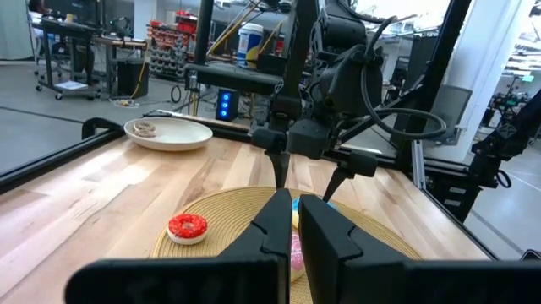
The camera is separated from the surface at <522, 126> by 0.72 metres.
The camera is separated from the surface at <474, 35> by 2.88 metres.
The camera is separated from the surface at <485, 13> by 2.78 metres.
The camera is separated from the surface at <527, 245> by 1.76 metres.
